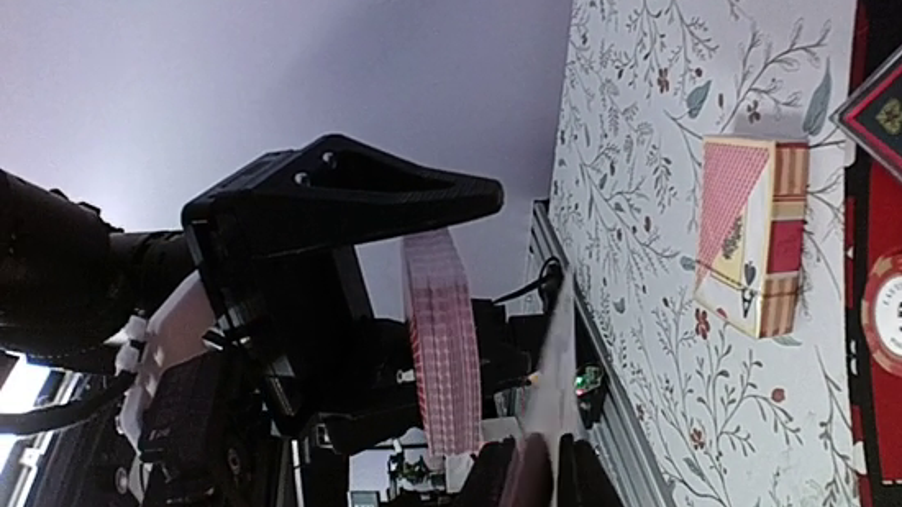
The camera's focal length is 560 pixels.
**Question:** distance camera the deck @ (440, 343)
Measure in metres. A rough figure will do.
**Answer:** Looks like 0.14 m.

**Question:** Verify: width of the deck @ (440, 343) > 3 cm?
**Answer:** No

